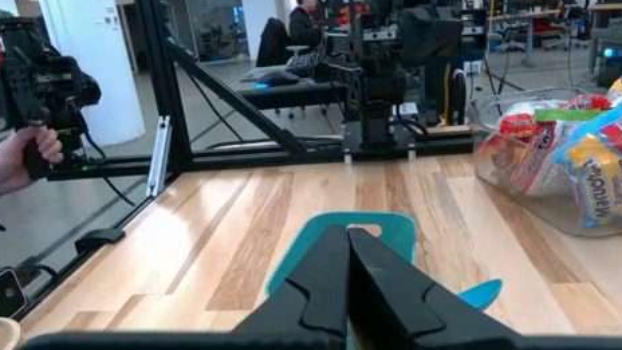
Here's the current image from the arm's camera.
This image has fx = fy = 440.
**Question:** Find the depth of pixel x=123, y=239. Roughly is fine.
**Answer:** 56 centimeters.

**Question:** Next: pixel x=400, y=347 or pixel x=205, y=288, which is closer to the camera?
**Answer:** Pixel x=400, y=347.

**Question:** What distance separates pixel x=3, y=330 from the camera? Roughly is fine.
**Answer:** 28 centimeters.

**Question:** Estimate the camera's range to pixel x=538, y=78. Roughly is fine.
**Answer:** 453 centimeters.

